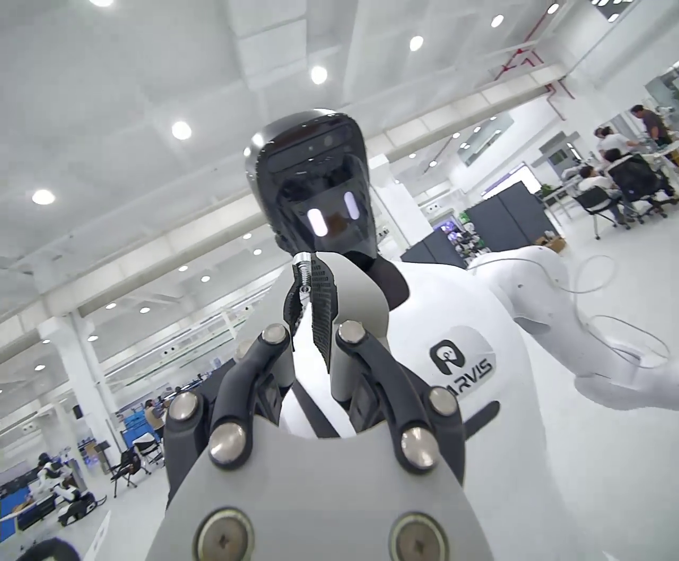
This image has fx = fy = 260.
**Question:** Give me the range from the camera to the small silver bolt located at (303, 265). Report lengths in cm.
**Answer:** 12.6 cm

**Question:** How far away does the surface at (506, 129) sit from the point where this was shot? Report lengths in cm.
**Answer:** 572.3 cm

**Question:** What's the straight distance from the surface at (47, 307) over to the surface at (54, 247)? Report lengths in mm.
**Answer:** 1270 mm

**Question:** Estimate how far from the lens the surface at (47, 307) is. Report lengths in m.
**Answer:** 4.279 m

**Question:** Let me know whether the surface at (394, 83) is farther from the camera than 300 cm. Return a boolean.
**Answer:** true

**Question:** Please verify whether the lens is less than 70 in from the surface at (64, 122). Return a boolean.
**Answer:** false

